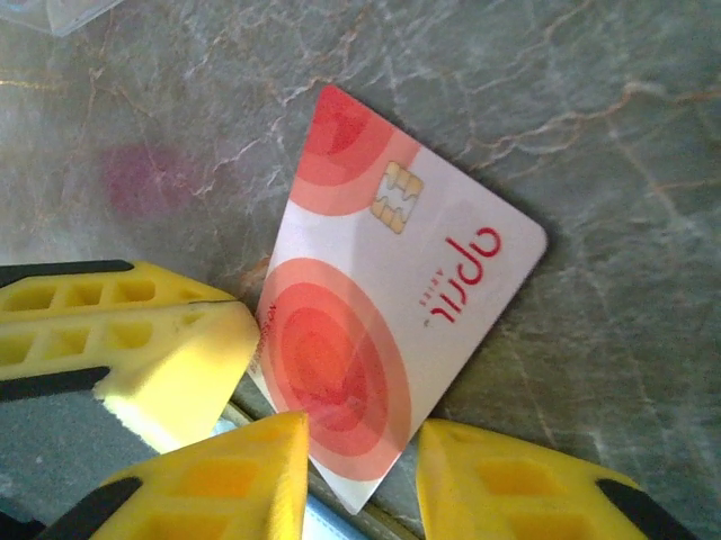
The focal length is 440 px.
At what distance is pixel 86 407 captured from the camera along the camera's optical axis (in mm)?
87

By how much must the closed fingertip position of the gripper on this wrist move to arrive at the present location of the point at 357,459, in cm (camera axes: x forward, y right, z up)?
(1.1, -0.2, -1.1)

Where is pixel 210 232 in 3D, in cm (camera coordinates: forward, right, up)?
(12.9, -4.5, 1.0)

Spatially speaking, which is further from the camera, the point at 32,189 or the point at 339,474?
the point at 32,189

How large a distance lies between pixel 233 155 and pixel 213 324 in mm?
43

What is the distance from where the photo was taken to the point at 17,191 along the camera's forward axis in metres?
0.261

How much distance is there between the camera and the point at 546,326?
2.73 inches

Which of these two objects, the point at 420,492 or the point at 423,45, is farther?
the point at 420,492

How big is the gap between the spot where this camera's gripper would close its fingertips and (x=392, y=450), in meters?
0.008

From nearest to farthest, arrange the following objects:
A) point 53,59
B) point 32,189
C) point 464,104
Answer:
1. point 464,104
2. point 53,59
3. point 32,189

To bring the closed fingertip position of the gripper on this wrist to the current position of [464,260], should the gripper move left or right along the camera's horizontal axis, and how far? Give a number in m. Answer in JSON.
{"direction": "right", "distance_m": 0.017}

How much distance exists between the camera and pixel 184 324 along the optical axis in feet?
0.345

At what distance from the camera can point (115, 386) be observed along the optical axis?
0.088m

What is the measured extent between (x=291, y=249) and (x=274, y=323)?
2.2 cm

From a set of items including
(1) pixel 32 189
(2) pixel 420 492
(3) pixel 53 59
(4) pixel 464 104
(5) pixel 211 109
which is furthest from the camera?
(1) pixel 32 189

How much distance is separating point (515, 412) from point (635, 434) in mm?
18

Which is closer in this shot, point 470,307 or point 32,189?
point 470,307

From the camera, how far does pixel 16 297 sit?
0.107 m

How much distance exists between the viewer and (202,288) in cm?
12.0

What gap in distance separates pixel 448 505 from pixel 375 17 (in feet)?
0.268

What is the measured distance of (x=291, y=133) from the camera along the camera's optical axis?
0.319ft

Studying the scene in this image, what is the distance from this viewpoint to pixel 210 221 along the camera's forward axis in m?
0.127

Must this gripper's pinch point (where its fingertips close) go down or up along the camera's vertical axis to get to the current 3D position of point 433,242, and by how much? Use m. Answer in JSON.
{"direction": "up", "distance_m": 0.039}

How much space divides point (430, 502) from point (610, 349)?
1.71 inches

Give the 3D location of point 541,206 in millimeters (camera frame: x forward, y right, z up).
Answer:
(66, 26, 9)

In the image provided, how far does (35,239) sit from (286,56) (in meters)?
0.246

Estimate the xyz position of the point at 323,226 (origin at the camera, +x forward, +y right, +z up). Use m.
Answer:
(0.096, -0.009, 0.009)
